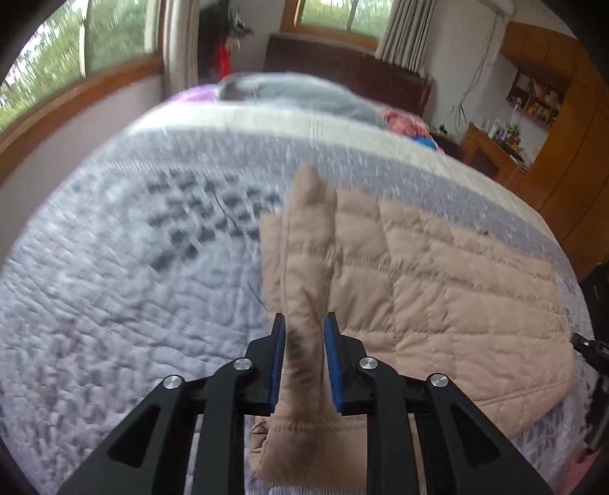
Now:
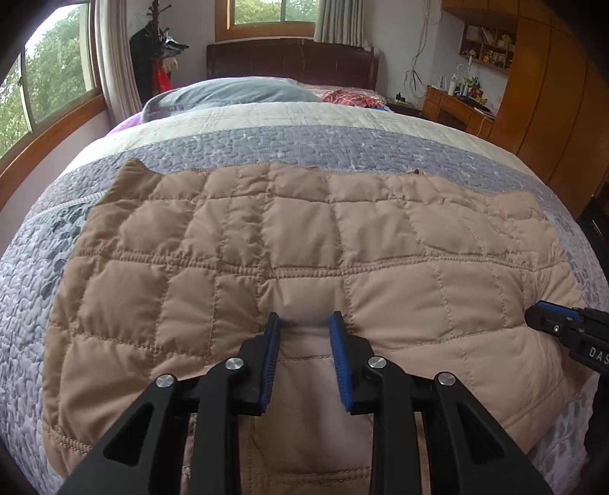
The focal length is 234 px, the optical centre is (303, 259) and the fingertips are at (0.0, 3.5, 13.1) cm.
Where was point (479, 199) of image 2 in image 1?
[521, 261]
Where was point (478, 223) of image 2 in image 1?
[519, 277]
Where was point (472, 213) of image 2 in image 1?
[517, 271]
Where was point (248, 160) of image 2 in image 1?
[376, 187]
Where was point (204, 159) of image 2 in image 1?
[335, 172]
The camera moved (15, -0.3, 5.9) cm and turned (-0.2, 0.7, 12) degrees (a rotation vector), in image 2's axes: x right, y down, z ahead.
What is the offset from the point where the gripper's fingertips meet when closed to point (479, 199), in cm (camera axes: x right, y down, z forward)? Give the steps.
In image 1: (521, 261)
Lens distortion: too large to triangulate
Depth by eye ≈ 19.9 cm
Right of the camera ≈ 19.5 cm
Down from the camera ≈ -6.6 cm
From the fingertips = (right, down, depth) - fingertips = (19.5, -6.6, 19.9) - (0.0, 3.5, 13.1) = (19.5, -10.1, 6.8) cm
If I closed now, would that point be between the fingertips? no
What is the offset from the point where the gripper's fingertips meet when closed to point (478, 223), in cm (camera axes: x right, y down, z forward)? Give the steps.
In image 1: (519, 277)
Lens distortion: too large to triangulate
Depth by eye ≈ 16.2 cm
Right of the camera ≈ 15.4 cm
Down from the camera ≈ -3.1 cm
From the fingertips = (right, down, depth) - fingertips = (15.4, -3.1, 16.2) - (0.0, 3.5, 13.1) = (15.4, -6.6, 3.1) cm
If I closed now, would that point be between the fingertips? no
